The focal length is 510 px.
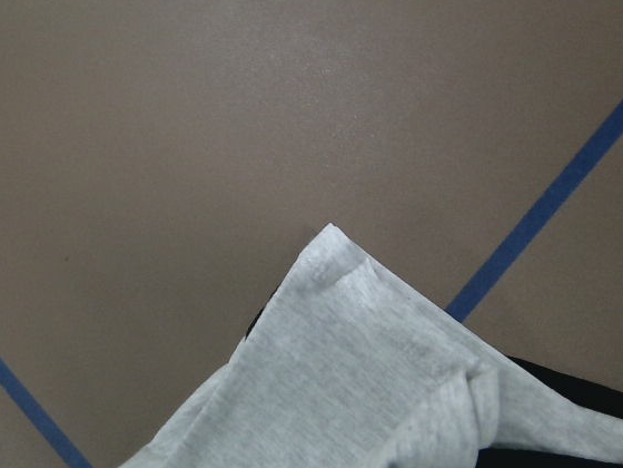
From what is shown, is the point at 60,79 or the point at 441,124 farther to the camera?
the point at 60,79

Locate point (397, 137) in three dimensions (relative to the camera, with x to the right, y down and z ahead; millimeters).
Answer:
(45, -50, 270)

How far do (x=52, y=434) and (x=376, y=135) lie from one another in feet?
0.79

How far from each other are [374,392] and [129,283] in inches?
5.85

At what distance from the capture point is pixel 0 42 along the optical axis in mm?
347

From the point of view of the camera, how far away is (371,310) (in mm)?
246

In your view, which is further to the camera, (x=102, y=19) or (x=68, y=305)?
(x=102, y=19)

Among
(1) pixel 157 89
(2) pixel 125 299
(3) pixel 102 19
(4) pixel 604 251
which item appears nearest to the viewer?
(4) pixel 604 251

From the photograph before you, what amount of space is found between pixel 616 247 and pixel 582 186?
0.03 m

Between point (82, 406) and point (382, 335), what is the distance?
6.74 inches

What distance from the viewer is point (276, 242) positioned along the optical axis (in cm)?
27.4

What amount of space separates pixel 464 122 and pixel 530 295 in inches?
3.65

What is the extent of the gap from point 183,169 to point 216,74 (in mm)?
60

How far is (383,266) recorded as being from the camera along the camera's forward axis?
25.1cm

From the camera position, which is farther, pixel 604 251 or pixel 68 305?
pixel 68 305

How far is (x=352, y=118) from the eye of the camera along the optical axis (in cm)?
27.8

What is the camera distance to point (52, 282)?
303mm

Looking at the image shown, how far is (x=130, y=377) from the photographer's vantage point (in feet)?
0.92

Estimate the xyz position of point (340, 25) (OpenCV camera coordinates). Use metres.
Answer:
(0.017, -0.117, 0.290)

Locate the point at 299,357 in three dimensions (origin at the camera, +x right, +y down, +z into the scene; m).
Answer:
(-0.006, 0.060, 0.250)

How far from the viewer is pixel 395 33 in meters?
0.28

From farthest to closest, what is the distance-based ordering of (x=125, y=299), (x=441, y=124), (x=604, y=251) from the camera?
(x=125, y=299), (x=441, y=124), (x=604, y=251)

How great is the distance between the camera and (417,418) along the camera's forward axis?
23.2 cm
